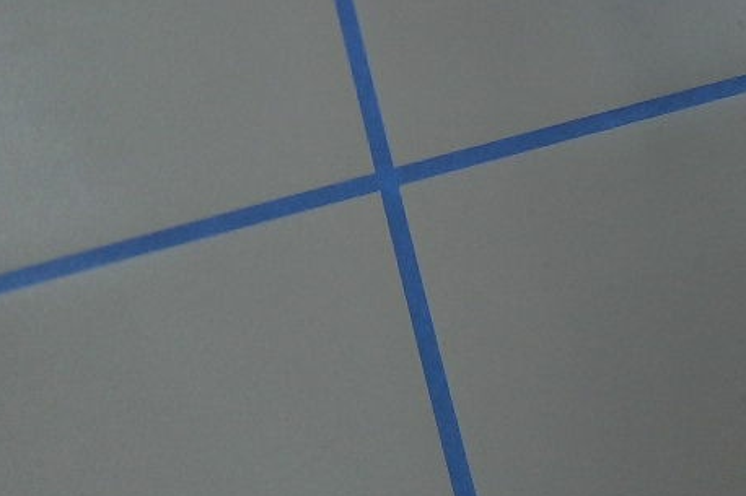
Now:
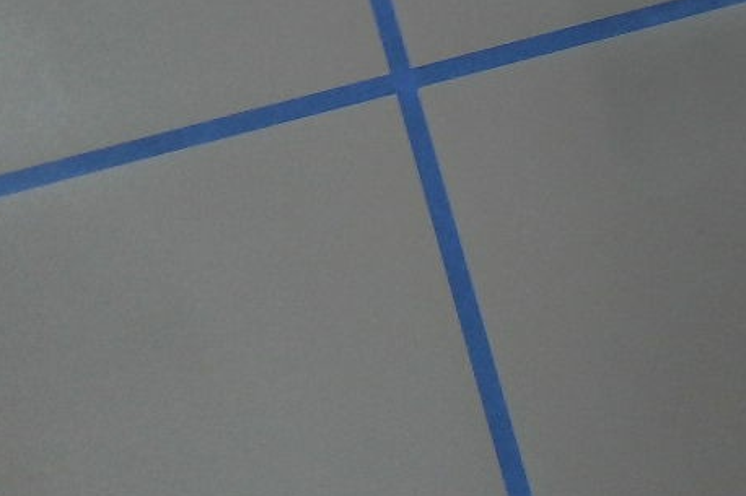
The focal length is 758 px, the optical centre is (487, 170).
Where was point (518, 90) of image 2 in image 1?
[490, 187]
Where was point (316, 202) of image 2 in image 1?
[307, 290]
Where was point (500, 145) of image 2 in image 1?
[474, 237]
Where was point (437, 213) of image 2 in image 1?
[416, 300]
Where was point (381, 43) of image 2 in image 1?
[368, 146]
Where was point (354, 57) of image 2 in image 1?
[343, 159]
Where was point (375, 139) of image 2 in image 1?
[361, 232]
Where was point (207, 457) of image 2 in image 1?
out of view
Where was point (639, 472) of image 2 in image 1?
out of view
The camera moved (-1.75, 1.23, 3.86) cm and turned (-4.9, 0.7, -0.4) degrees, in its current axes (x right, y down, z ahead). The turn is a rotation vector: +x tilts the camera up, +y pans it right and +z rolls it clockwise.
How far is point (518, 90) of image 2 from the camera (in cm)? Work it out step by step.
Same point in image 1: (490, 187)
Lens distortion: small
Without the rotation = (490, 187) rotated by (4.9, -0.7, 0.4) degrees = (481, 122)
Shift in x = 481 - 518 = -37 px
Pixels from centre = 481 - 487 = -6 px
Depth = (focal length * move right - pixels from centre * move ahead) / shift = (758 * (-1.75) - (-6) * 3.86) / (-37) = (-1326.5 - (-23.16)) / (-37) = -1303.34 / (-37) = 35.2 cm
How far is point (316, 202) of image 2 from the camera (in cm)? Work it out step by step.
Same point in image 1: (307, 290)
Lens distortion: small
Without the rotation = (307, 290) rotated by (4.9, -0.7, 0.4) degrees = (298, 223)
Shift in y = 223 - 202 = 21 px
Pixels from centre = 223 - 170 = 53 px
Depth = (focal length * move down - pixels from centre * move ahead) / shift = (758 * 1.23 - 53 * 3.86) / 21 = (932.34 - 204.58) / 21 = 727.76 / 21 = 34.7 cm
